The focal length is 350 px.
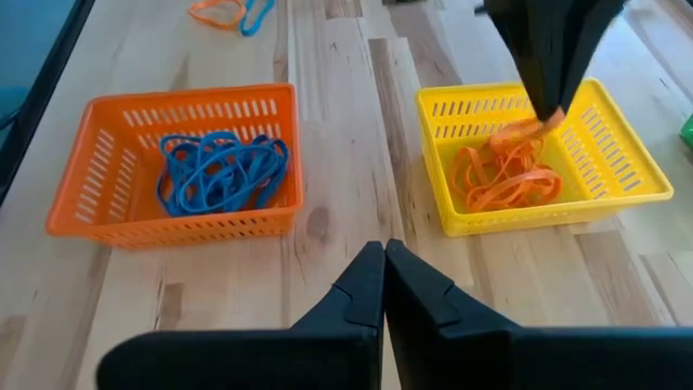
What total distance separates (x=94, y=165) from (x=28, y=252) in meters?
0.085

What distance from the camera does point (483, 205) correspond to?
0.264m

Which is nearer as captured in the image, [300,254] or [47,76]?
[300,254]

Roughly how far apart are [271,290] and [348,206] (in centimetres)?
8.7

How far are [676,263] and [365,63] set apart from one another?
1.038ft

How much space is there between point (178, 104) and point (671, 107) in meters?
0.455

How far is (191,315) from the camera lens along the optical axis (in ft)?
0.777

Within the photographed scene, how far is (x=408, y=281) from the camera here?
0.076 metres

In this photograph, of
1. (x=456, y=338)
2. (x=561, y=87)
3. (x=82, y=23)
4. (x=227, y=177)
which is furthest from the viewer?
(x=82, y=23)

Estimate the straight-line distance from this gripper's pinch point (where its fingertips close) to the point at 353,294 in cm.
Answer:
4.2

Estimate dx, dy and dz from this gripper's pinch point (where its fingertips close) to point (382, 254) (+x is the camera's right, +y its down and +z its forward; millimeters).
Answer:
(-3, -3, -18)

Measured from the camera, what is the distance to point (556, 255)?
0.265 meters

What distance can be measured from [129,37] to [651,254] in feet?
1.746

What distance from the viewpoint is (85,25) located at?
38.9 cm

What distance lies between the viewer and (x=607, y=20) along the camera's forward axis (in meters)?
0.176

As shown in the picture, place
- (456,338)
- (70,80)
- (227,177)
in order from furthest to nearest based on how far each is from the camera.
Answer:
(70,80), (227,177), (456,338)

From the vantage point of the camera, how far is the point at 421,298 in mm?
68

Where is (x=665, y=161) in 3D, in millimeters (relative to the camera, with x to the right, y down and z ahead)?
(279, -30, 311)

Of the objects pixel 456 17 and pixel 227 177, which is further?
pixel 456 17

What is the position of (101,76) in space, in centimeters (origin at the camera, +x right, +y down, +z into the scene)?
(-25.2, -12.0, 34.9)

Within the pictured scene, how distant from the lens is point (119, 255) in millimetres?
257

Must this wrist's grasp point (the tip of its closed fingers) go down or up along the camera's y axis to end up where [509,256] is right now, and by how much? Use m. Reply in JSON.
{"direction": "down", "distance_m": 0.027}

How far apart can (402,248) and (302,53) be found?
328 millimetres

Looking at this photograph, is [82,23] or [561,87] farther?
[82,23]

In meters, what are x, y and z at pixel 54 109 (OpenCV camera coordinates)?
(-0.279, -0.080, 0.325)

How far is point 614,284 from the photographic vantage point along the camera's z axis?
0.255 meters

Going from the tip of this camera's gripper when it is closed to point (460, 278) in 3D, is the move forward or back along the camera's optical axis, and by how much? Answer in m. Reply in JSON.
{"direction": "forward", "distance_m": 0.145}
